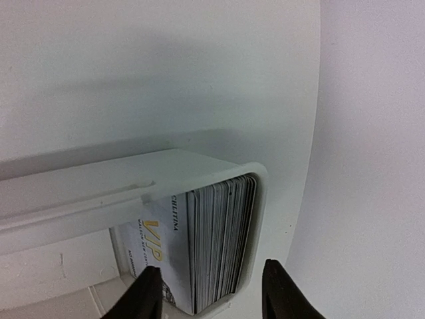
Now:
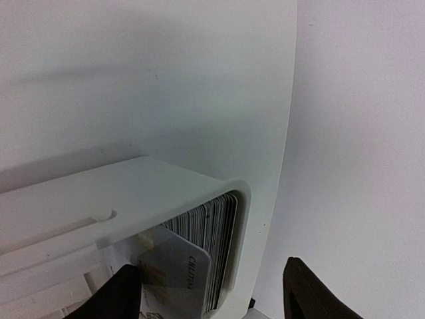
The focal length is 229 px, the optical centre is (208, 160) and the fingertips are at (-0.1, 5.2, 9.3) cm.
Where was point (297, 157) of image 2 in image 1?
[319, 169]
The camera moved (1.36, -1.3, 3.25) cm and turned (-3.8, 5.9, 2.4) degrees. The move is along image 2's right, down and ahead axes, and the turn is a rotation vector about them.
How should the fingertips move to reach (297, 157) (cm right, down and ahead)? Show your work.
Same point in image 1: (319, 169)
Lens distortion: too large to triangulate
Estimated depth ≈ 28.2 cm
Right of the camera ≈ 11.6 cm
Down from the camera ≈ -0.4 cm
Offset = (right, down, depth) - fingertips = (11.6, -0.4, 28.2) - (-0.1, 5.2, 9.3) = (11.7, -5.6, 18.9) cm
Between the fingers? no
